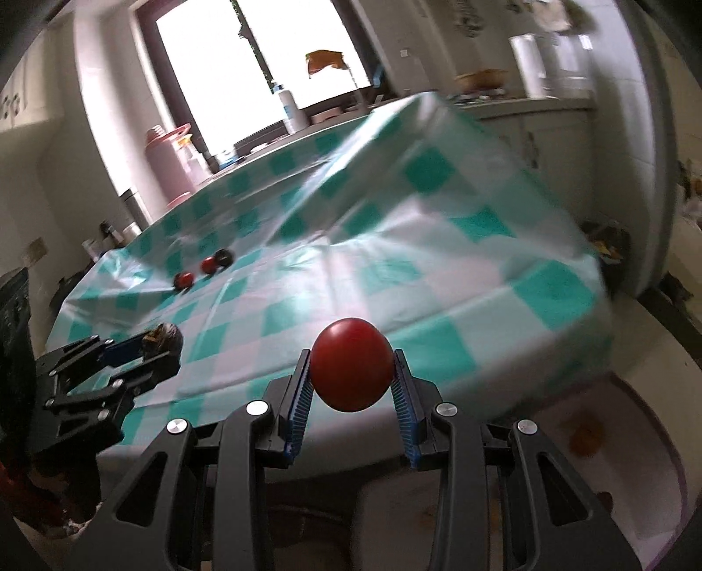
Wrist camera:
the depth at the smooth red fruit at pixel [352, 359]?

That's 9.9cm.

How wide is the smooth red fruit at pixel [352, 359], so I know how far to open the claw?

Around 3.6cm across.

